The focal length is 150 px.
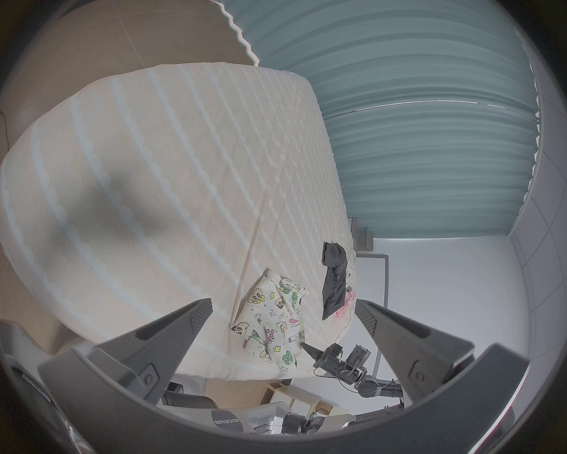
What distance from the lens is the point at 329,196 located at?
0.99 meters

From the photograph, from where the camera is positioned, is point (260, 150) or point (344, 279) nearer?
point (260, 150)

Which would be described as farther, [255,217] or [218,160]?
[255,217]

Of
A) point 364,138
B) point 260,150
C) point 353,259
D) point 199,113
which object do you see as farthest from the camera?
point 353,259

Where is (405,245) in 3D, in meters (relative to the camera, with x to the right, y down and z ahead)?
(1.650, 0.245, 1.718)

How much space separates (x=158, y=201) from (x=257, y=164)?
0.27 metres

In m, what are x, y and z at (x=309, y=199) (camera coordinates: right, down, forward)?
(0.117, -0.125, 0.686)

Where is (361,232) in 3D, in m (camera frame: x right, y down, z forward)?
(1.136, 0.079, 2.076)

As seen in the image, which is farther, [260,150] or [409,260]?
[409,260]

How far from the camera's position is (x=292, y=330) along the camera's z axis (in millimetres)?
441

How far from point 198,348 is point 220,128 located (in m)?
0.47

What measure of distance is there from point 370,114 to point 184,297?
5.218 ft

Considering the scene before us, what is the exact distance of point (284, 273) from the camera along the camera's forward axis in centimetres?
50.2

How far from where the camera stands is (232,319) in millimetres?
307

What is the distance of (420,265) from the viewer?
1449 mm

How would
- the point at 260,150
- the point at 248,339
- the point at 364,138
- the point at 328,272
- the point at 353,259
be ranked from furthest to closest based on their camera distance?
the point at 353,259
the point at 364,138
the point at 328,272
the point at 260,150
the point at 248,339

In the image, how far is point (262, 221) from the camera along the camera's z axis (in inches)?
16.20

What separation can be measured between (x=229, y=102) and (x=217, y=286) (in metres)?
0.44

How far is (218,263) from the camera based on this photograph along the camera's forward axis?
0.29 m

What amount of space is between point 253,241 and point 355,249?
193.2 centimetres

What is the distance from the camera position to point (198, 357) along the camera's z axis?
223 mm

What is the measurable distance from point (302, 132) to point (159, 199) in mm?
688

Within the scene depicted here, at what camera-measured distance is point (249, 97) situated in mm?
366
